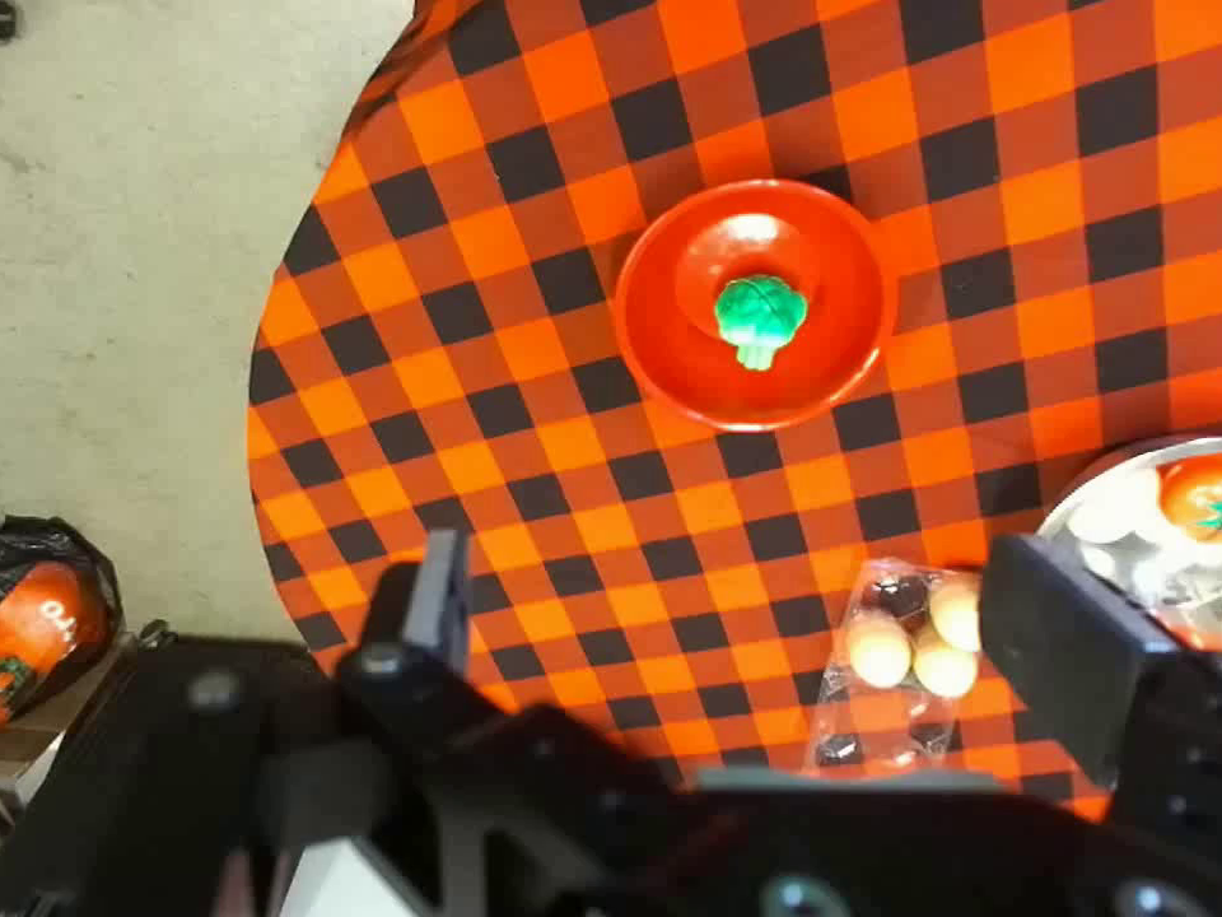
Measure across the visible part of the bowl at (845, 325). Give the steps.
Actual span ≈ 16.0 cm
Opposite edges: (618, 338), (883, 275)
Span in pixels = √((883 - 618)² + (338 - 275)²) = 272 px
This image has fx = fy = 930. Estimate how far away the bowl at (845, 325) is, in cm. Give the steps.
Depth = focal length × actual span / span in pixels = 930 × 16.0 / 272 = 54.7 cm
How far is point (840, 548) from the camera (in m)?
0.718
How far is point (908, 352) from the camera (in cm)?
61.9
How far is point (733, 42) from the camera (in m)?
0.531
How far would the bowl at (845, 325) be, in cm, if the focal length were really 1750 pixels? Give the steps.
Depth = focal length × actual span / span in pixels = 1750 × 16.0 / 272 = 102.9 cm
